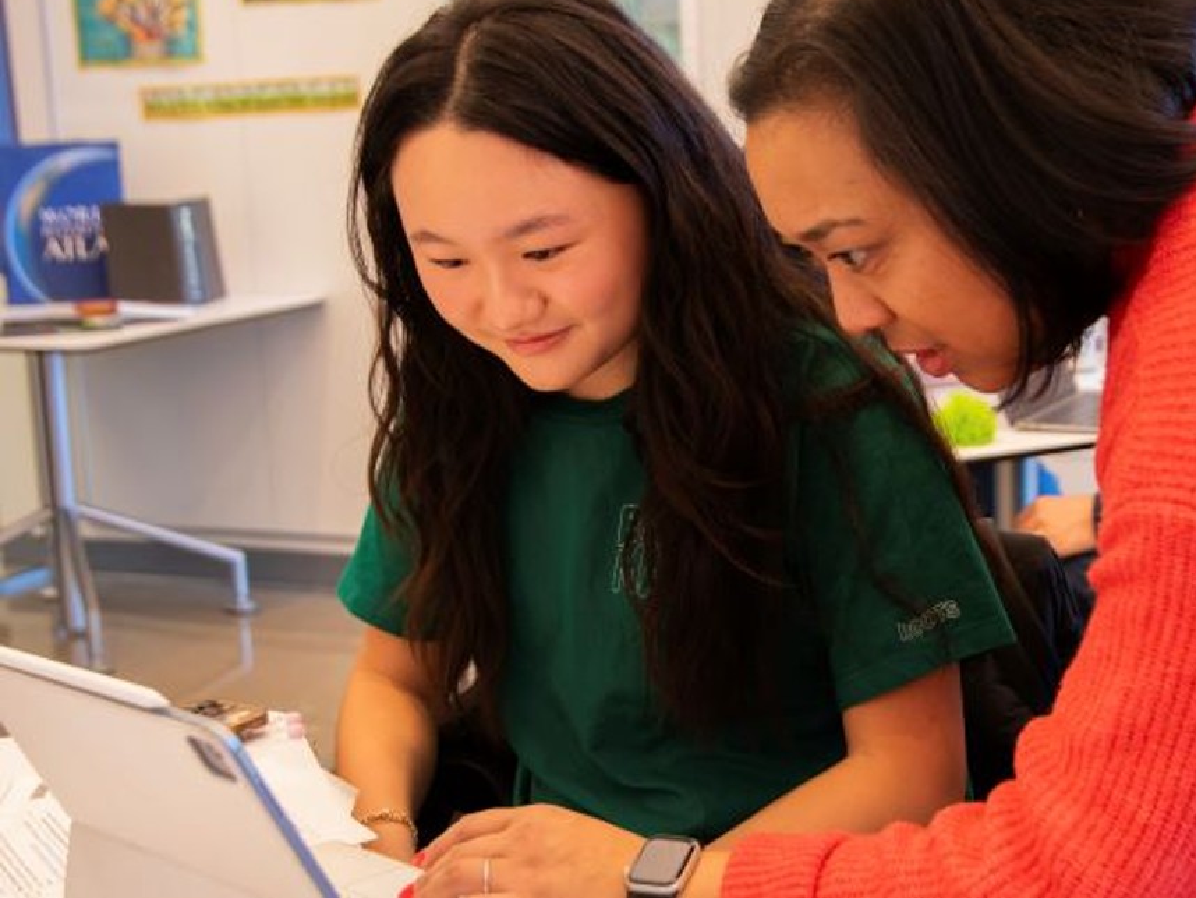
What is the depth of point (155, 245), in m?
4.012
